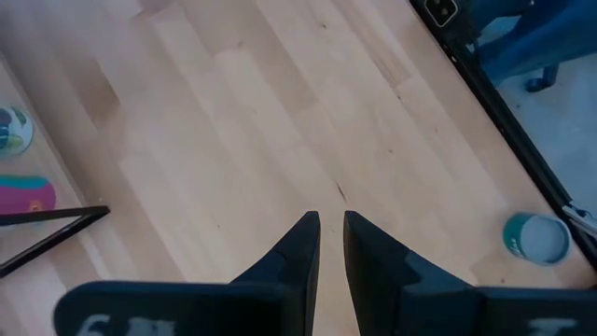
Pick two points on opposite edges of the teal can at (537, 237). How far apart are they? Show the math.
Actual size ≈ 5.9 cm
Edges: (532, 261), (542, 215)
Size in pixels = √((542 - 532)² + (261 - 215)²) = 47 px
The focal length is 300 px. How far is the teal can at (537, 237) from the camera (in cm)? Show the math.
Depth = focal length × actual size / size in pixels = 300 × 5.9 / 47 = 37.7 cm
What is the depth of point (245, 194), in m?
0.41
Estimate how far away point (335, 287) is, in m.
0.40
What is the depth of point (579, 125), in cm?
126.4
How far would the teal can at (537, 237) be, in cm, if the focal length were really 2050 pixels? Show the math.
Depth = focal length × actual size / size in pixels = 2050 × 5.9 / 47 = 257.3 cm
